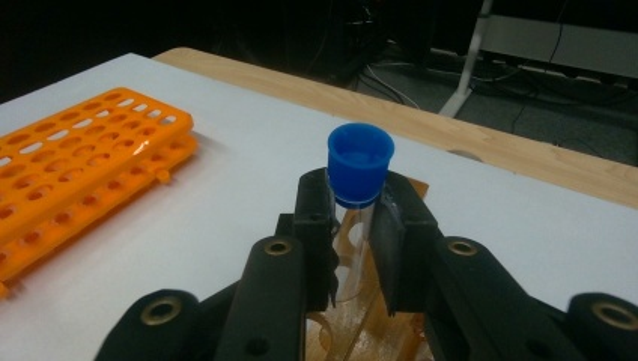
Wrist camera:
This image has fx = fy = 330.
Operator: From the camera's point of view, does the blue cap at 360,143 need to move closer or farther to get to the orange rack at 89,154?
Robot: farther
Operator: Is the blue cap at 360,143 sitting left or right of the orange rack at 89,154 in the photo?
Robot: right
Operator: Is the blue cap at 360,143 wider than 0.9 in in width? Reply YES or NO.
Robot: NO.
